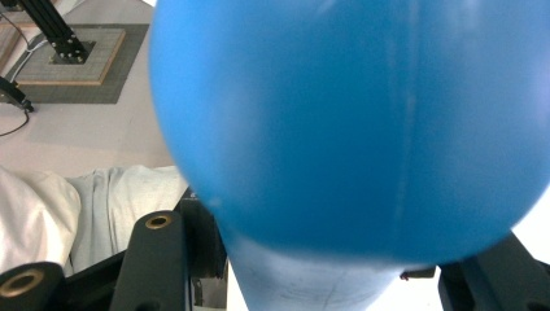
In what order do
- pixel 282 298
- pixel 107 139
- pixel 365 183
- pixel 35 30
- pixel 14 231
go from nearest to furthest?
pixel 365 183 → pixel 282 298 → pixel 14 231 → pixel 107 139 → pixel 35 30

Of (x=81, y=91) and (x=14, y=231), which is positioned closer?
(x=14, y=231)

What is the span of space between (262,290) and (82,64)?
171.0 centimetres

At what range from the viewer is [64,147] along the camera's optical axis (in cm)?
118.0

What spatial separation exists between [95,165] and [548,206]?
131.4cm

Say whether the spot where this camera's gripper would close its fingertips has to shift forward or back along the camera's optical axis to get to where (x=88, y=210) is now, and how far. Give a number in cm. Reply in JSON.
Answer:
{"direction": "forward", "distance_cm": 31.5}

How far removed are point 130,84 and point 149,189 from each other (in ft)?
3.63

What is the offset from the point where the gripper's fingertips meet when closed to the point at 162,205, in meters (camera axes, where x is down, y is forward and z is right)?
(0.074, 0.338, -0.188)

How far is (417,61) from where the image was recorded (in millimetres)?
42

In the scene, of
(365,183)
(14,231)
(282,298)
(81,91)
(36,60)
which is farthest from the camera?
(36,60)

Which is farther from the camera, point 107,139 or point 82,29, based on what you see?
point 82,29

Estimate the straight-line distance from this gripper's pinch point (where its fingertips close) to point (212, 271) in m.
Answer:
0.05

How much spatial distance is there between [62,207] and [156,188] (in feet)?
0.41

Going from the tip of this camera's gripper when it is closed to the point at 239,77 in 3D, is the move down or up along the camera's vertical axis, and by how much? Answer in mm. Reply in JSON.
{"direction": "up", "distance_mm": 19}

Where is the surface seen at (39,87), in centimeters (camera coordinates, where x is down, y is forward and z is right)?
(-32.9, 135.7, -113.9)

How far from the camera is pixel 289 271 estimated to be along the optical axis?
67 mm

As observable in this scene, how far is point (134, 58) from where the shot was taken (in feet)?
4.80

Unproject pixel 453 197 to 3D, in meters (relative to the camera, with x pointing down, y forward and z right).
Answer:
(0.008, 0.049, 0.032)

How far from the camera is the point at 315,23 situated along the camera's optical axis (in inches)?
1.65

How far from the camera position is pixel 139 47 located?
151.3cm

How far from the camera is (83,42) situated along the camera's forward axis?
150.0 cm

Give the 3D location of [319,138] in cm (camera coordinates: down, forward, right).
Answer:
(-0.3, 4.7, 0.8)

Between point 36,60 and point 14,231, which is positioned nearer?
point 14,231

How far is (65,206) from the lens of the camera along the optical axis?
0.38 meters

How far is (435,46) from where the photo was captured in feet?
0.14

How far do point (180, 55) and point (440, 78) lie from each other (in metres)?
0.04

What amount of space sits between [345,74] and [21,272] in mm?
80
